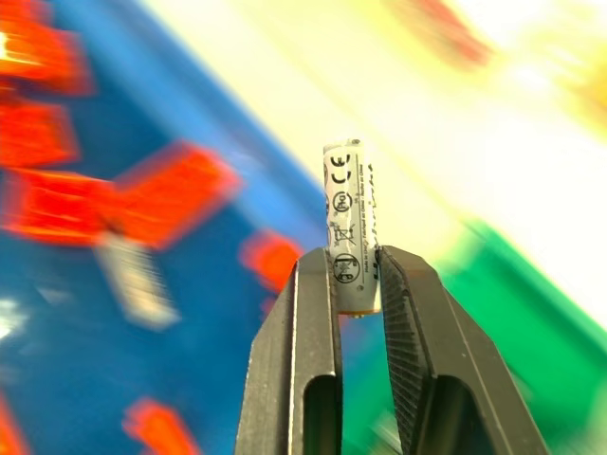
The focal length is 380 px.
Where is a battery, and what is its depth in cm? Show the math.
Location: (350, 223)
Endpoints: (347, 139), (356, 314)
Apparent size = √((356 - 347)² + (314 - 139)²) = 175 px
Physical size ≈ 4.9 cm
Distance = focal length · physical size / apparent size = 380 · 4.9 / 175 = 10.6 cm
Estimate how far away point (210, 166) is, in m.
0.213
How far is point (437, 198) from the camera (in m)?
0.267
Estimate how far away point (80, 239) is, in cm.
18.1
